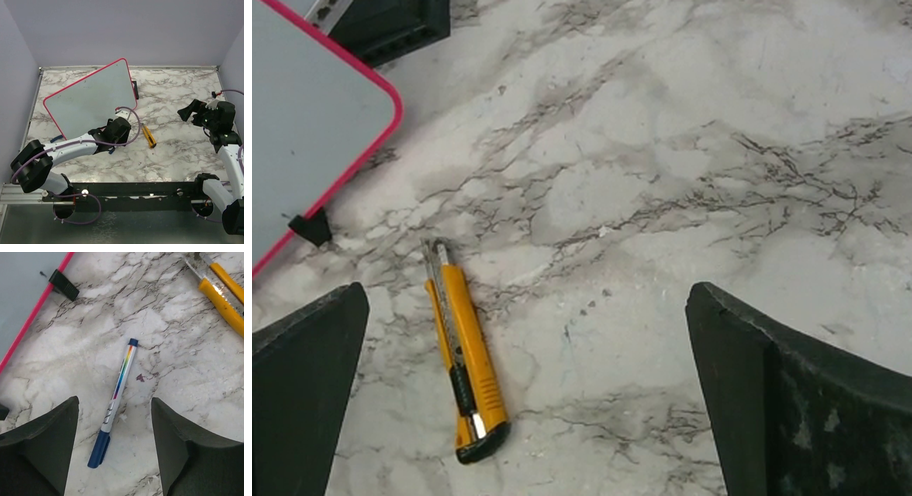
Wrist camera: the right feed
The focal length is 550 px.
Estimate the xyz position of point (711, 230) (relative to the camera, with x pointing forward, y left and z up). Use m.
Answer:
(0.312, -0.072, 0.010)

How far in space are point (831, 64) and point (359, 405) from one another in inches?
15.21

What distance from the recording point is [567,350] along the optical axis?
13.41 inches

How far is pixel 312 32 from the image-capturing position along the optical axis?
33.7 cm

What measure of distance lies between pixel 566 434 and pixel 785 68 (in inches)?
9.62

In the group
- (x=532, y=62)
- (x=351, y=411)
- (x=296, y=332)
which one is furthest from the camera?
(x=351, y=411)

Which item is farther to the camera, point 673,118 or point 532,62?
point 532,62

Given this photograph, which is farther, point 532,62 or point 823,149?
point 532,62

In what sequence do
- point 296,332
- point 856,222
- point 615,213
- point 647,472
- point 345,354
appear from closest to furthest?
point 296,332
point 345,354
point 856,222
point 647,472
point 615,213

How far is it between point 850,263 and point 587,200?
0.151 meters

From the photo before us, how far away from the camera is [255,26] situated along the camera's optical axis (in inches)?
12.78

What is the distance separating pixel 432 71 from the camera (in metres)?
0.422

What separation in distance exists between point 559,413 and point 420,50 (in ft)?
0.982

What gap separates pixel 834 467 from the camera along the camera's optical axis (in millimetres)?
76

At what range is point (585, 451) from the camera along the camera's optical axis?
1.075ft

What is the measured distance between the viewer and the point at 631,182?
33.7 cm

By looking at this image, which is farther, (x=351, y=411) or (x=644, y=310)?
(x=351, y=411)

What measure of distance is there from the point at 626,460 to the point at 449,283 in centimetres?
15.6

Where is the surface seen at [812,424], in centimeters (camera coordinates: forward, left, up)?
(8.2, -3.3, -2.5)

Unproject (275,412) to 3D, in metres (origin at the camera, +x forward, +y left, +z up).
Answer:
(0.099, 0.056, -0.030)

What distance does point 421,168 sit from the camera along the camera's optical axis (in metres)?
0.413

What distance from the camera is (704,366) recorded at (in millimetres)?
138

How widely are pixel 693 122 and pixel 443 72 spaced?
0.205m
